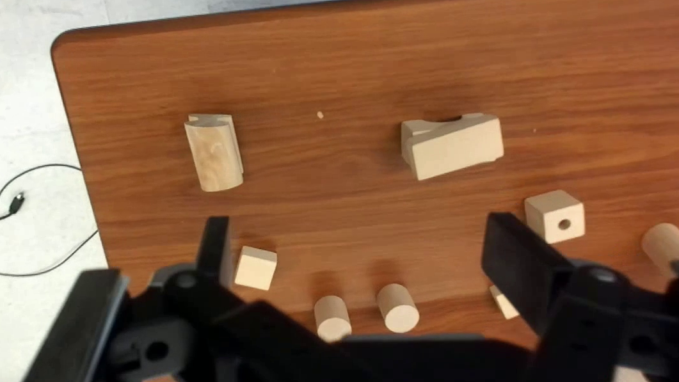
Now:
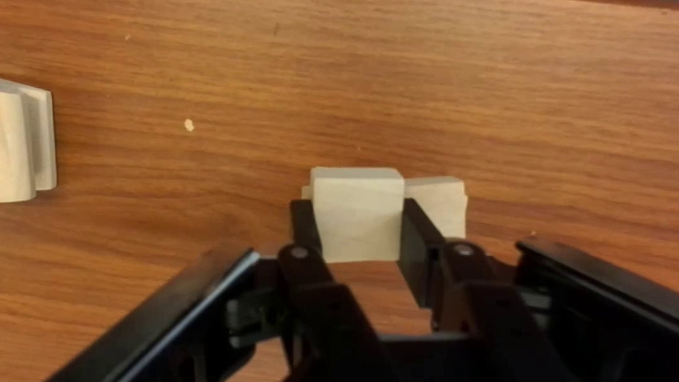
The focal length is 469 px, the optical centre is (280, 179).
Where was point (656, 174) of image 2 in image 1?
[601, 80]
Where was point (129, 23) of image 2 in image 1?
[273, 62]
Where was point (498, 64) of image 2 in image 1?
[502, 37]
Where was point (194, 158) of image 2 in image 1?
[326, 134]
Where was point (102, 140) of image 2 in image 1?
[267, 136]
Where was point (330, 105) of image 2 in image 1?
[404, 84]
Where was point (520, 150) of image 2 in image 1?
[521, 85]
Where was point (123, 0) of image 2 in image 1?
[267, 49]
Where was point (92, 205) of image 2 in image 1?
[267, 175]
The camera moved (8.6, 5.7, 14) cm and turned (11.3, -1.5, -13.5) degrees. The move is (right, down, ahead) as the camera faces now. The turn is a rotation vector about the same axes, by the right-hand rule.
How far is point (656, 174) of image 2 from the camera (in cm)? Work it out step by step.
In image 1: (601, 80)
Lens distortion: small
Without the rotation = (601, 80) rotated by (-11.3, 1.5, 13.5) degrees = (621, 252)
Shift in y = 252 - 174 = 78 px
Pixels from centre = 252 - 179 = 73 px
Depth = (focal length · move down - pixels from centre · move ahead) / shift = (469 · 5.7 - 73 · 14) / 78 = (2673.3 - 1022) / 78 = 1651.3 / 78 = 21.2 cm
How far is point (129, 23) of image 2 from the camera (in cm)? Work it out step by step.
In image 1: (273, 62)
Lens distortion: small
Without the rotation = (273, 62) rotated by (-11.3, 1.5, 13.5) degrees = (301, 159)
Shift in x = 301 - 129 = 172 px
Pixels from centre = 301 - 280 = 21 px
Depth = (focal length · move right - pixels from centre · move ahead) / shift = (469 · 8.6 - 21 · 14) / 172 = (4033.4 - 294) / 172 = 3739.4 / 172 = 21.7 cm
